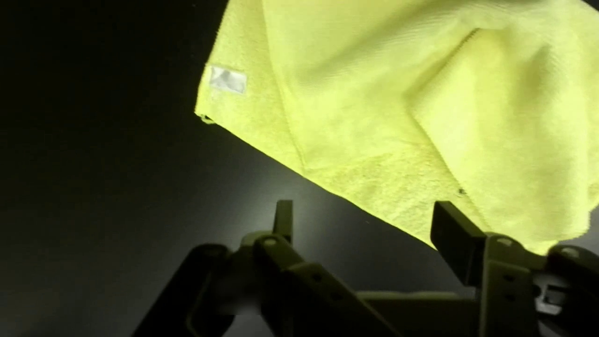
Query: Say whether the spot at (560, 285) sits closer to the lens than the spot at (162, 28) does. (yes/no)
Result: yes
Query: Camera distance of the spot at (261, 187), in centimeters? A rough figure will do.
Result: 34 cm
Query: Seen from the camera, which is farther off, the spot at (415, 196) or the spot at (332, 306)?
Result: the spot at (415, 196)
Query: How far would I have to move to get from the spot at (415, 196) to the spot at (162, 28) in a straight line, in centimeters? A rough figure will do.
Result: 27 cm
Query: Report the point-to-point distance between the spot at (332, 306) and the spot at (261, 187). (Unit: centimeters) A rough figure will do.
Result: 26 cm
Query: I want to know how far the spot at (229, 97) is from the spot at (129, 73). (Unit: centimeters) A rough figure will do.
Result: 10 cm
Query: Say the depth of the spot at (229, 97). (Unit: centimeters) A rough figure will do.
Result: 31 cm
Query: what depth is the spot at (129, 73) at
(Unit: centimeters) A rough figure will do.
Result: 32 cm
